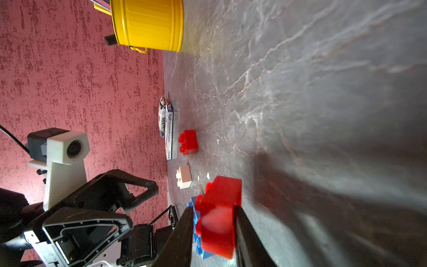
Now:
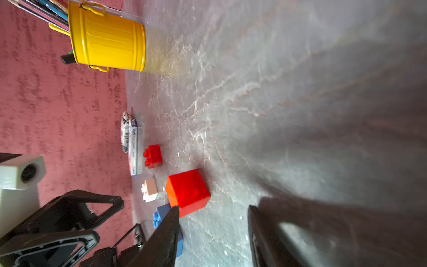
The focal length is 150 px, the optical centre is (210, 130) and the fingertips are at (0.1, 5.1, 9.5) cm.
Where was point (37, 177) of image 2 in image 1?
[82, 153]
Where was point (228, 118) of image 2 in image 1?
[312, 87]
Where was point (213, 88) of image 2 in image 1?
[281, 44]
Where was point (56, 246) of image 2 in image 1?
[94, 224]
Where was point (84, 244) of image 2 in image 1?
[119, 227]
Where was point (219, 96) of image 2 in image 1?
[293, 54]
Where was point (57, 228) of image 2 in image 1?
[100, 202]
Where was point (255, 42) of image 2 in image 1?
out of view
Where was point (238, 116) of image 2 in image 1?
[336, 79]
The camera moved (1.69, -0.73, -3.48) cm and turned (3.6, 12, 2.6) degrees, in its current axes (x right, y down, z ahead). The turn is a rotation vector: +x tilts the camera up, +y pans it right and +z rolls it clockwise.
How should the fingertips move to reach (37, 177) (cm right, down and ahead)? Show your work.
Match in image 1: (82, 153)
Lens distortion: small
Without the rotation = (82, 153) rotated by (-3.6, -12, -2.6) degrees = (14, 178)
Shift in x = 14 - 37 = -23 px
Pixels from centre = 14 - 210 = -196 px
Depth = (focal length * move right - pixels from centre * move ahead) / shift = (150 * 1.69 - (-196) * (-3.48)) / (-23) = (253.5 - 682.08) / (-23) = -428.58 / (-23) = 18.6 cm
Right of the camera ≈ -21.6 cm
Down from the camera ≈ 5.4 cm
From the fingertips = (right, down, depth) - fingertips = (-21.6, 5.4, 18.6) - (0.1, 5.1, 9.5) = (-21.7, 0.3, 9.1) cm
Between the fingers? no
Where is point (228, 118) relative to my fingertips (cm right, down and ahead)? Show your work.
Match in image 1: (312, 87)
Lens distortion: small
Without the rotation = (312, 87) rotated by (-3.6, -12, -2.6) degrees = (269, 98)
Shift in x = 269 - 228 = 41 px
Pixels from centre = 269 - 210 = 59 px
Depth = (focal length * move right - pixels from centre * move ahead) / shift = (150 * 1.69 - 59 * (-3.48)) / 41 = (253.5 - (-205.32)) / 41 = 458.82 / 41 = 11.2 cm
Right of the camera = (x - centre x) * depth / focal length = (228 - 210) * 11.2 / 150 = 1.3 cm
Down from the camera = (y - centre y) * depth / focal length = (118 - 130) * 11.2 / 150 = -0.9 cm
From the fingertips = (right, down, depth) - fingertips = (1.3, -0.9, 11.2) - (0.1, 5.1, 9.5) = (1.2, -6.0, 1.7) cm
Between the fingers? no
